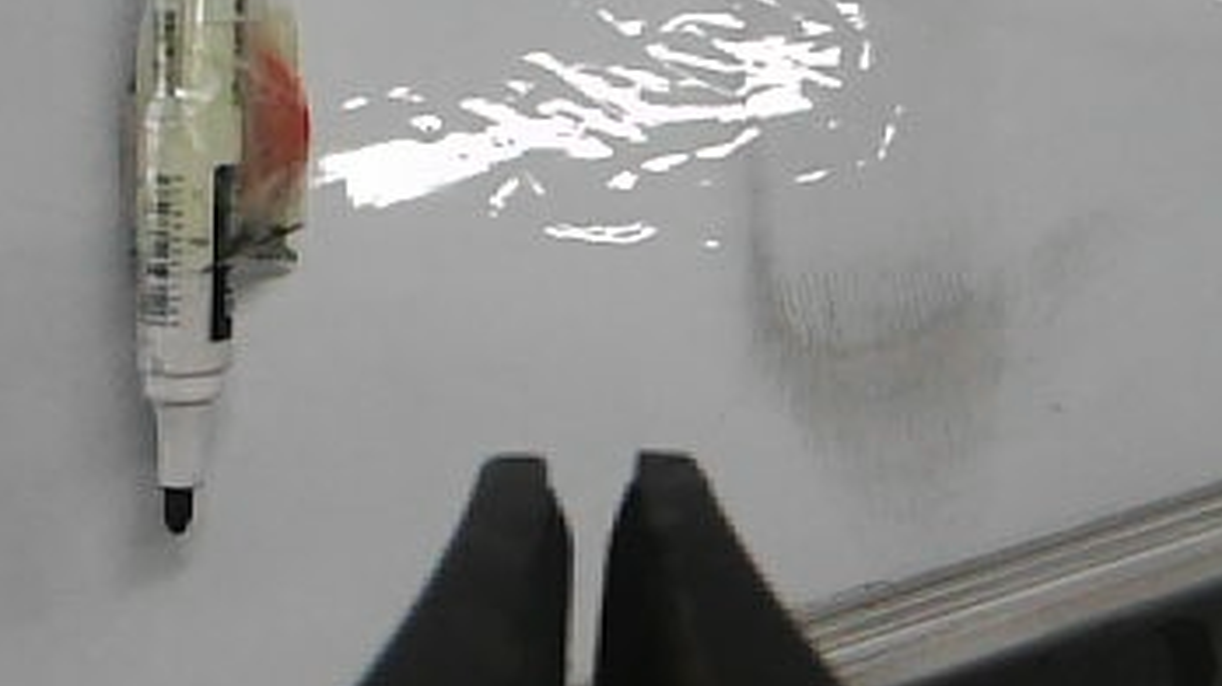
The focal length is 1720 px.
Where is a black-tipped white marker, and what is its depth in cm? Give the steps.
Location: (194, 127)
Endpoints: (134, 92), (235, 95)
Size in the image = √((235 − 134)² + (95 − 92)²) = 101 px
Actual size ≈ 1.6 cm
Depth = focal length × actual size ÷ size in the image = 1720 × 1.6 ÷ 101 = 27.2 cm
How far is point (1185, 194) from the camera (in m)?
0.331
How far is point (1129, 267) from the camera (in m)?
0.328
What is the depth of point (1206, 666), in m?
0.445
